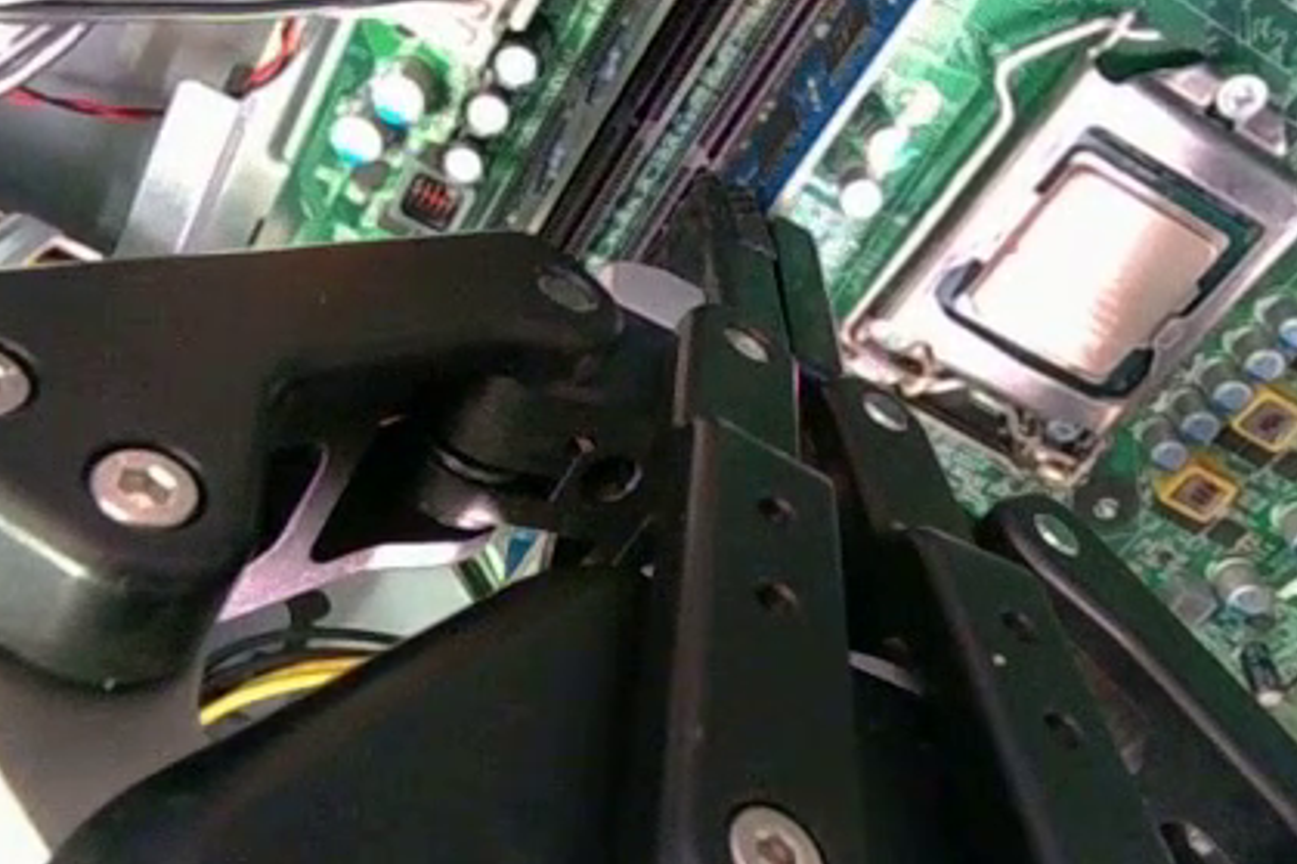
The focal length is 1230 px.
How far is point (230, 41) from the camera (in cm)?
20.1
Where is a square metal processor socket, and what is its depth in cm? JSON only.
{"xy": [1103, 261], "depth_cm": 19.3}
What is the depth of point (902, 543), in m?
0.105
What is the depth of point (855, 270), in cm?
20.2
